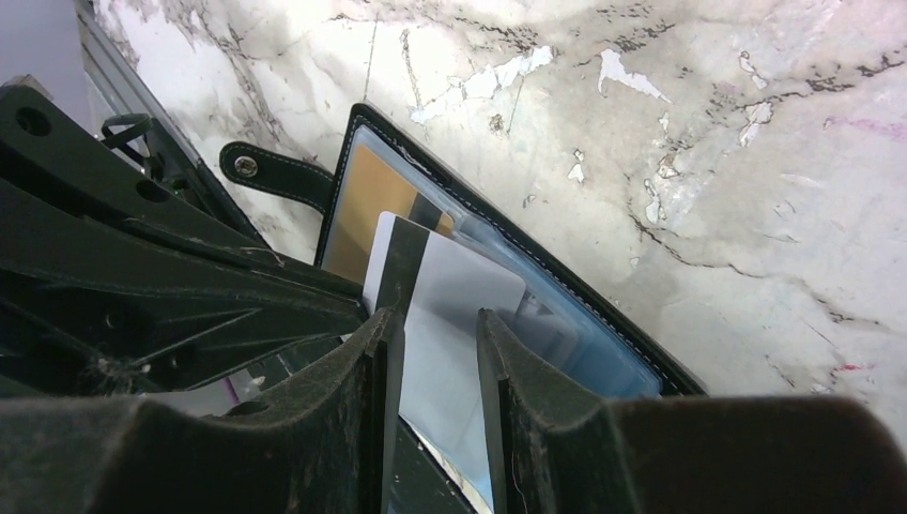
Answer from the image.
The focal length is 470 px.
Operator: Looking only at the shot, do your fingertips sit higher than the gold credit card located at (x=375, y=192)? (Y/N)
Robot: N.
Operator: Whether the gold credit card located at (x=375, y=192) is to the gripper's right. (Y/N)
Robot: N
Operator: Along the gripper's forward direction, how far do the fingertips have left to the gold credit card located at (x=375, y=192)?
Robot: Around 5.3 cm to go.
